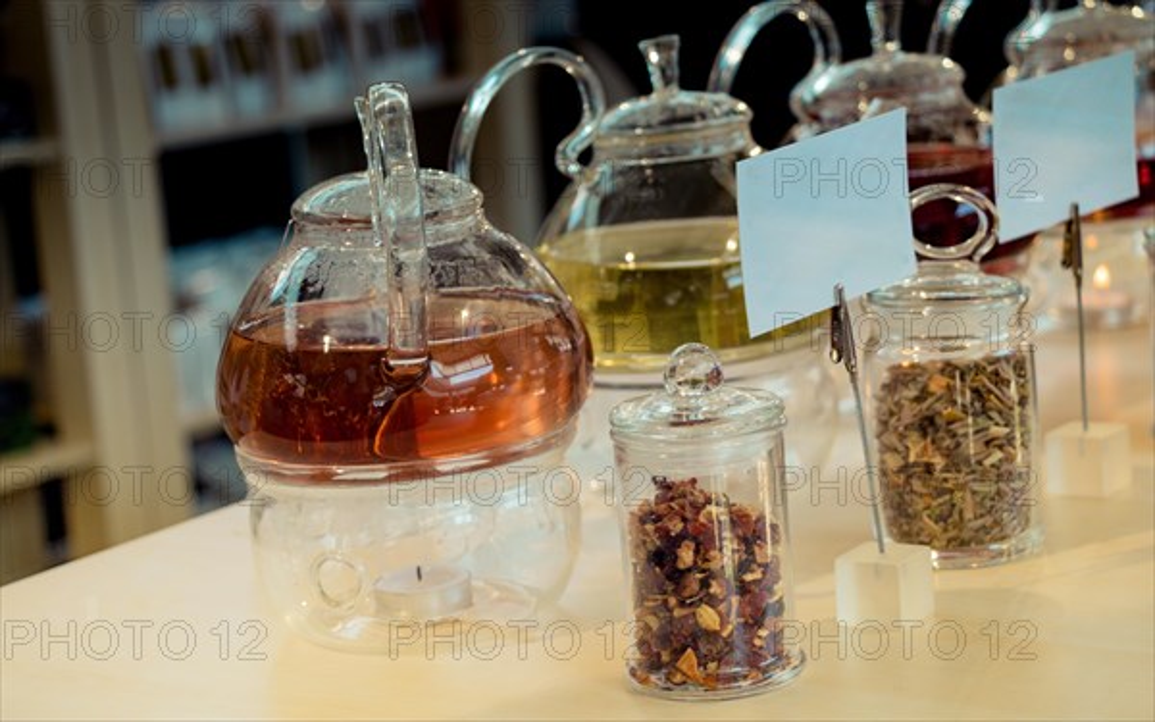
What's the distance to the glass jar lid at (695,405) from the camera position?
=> 101 centimetres.
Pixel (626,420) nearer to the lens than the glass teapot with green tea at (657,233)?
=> Yep.
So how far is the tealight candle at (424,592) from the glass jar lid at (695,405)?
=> 15 centimetres.
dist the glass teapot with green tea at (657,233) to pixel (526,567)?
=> 20 centimetres.
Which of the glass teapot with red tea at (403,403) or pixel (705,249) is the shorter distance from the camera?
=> The glass teapot with red tea at (403,403).
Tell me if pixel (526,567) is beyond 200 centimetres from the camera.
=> Nope.
